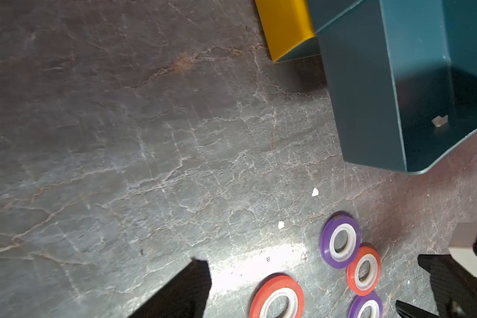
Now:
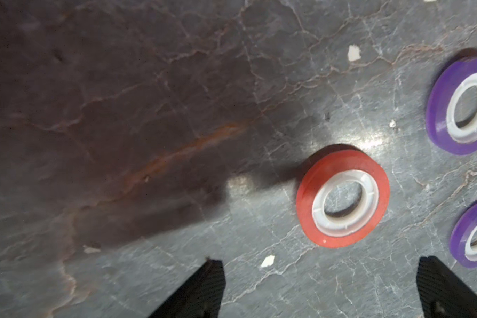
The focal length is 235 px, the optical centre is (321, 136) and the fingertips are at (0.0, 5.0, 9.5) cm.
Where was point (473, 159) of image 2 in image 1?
[351, 269]
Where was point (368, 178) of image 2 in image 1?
[291, 292]
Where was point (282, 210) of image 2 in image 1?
out of view
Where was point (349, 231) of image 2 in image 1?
out of view
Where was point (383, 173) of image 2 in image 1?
[299, 287]
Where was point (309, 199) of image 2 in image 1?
[257, 312]
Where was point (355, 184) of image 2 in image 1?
[284, 297]
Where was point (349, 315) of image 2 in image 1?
out of view
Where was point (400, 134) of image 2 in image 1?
[307, 262]
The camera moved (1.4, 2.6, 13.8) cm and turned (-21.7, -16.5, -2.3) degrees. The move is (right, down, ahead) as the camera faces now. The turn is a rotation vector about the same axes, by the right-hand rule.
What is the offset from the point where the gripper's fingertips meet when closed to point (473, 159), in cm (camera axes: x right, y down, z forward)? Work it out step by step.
In image 1: (351, 269)
Lens distortion: small
Corrected for the turn = (351, 269) rotated by (21.7, 16.5, 2.3) degrees = (413, 175)
Shift in x = 413 − 473 = -60 px
Pixels from centre = 413 − 321 = 92 px
Depth = (focal length × move right − pixels from centre × move ahead) / shift = (235 × 1.4 − 92 × 13.8) / (-60) = (329 − 1269.6) / (-60) = -940.6 / (-60) = 15.7 cm
Right of the camera = (x − centre x) × depth / focal length = (473 − 321) × 15.7 / 235 = 10.2 cm
Down from the camera = (y − centre y) × depth / focal length = (159 − 136) × 15.7 / 235 = 1.5 cm
Offset = (right, down, depth) − fingertips = (10.2, 1.5, 15.7) − (0.0, 5.0, 9.5) = (10.2, -3.5, 6.2) cm
Is that point where the fingertips would close? no
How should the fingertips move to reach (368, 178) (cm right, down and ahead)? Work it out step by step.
In image 1: (291, 292)
Lens distortion: small
Corrected for the turn = (291, 292) rotated by (21.7, 16.5, 2.3) degrees = (356, 185)
Shift in x = 356 − 368 = -12 px
Pixels from centre = 356 − 321 = 35 px
Depth = (focal length × move right − pixels from centre × move ahead) / shift = (235 × 1.4 − 35 × 13.8) / (-12) = (329 − 483) / (-12) = -154 / (-12) = 12.8 cm
Right of the camera = (x − centre x) × depth / focal length = (368 − 321) × 12.8 / 235 = 2.6 cm
Down from the camera = (y − centre y) × depth / focal length = (178 − 136) × 12.8 / 235 = 2.3 cm
Offset = (right, down, depth) − fingertips = (2.6, 2.3, 12.8) − (0.0, 5.0, 9.5) = (2.6, -2.7, 3.3) cm
Is that point where the fingertips would close? no
